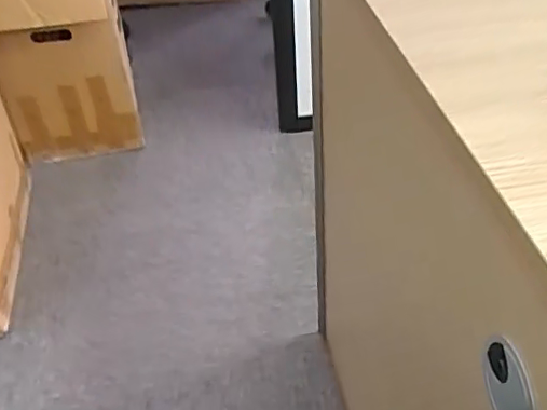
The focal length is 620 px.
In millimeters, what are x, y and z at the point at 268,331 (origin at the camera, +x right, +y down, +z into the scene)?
(-9, 248, 1212)

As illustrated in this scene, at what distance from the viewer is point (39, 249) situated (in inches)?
57.68

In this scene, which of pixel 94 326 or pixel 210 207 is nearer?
pixel 94 326

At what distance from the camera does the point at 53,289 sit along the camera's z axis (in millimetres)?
1406

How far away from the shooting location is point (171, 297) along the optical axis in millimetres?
1318

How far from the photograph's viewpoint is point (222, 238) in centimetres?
135.8

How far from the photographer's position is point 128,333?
1.258 m

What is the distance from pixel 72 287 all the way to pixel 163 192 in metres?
0.357

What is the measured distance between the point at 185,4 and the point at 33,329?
160.0 cm

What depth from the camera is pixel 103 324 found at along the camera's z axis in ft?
4.227

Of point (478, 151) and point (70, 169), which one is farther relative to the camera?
point (70, 169)

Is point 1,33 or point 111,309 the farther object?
point 1,33

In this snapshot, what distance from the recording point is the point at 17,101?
159.2 centimetres

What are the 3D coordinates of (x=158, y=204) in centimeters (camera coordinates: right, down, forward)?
(-26.0, 0.0, 146.9)

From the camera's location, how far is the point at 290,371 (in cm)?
112.2

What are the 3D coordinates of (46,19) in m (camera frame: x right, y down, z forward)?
(-0.492, -0.405, 1.467)

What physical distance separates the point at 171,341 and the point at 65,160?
27.41 inches

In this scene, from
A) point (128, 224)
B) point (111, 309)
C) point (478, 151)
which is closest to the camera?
point (478, 151)

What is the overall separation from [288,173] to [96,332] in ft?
1.861

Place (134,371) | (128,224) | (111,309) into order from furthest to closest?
1. (128,224)
2. (111,309)
3. (134,371)

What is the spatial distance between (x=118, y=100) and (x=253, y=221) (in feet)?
1.636

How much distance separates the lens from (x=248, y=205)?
1.458 metres

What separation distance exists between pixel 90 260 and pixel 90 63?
47.8 cm
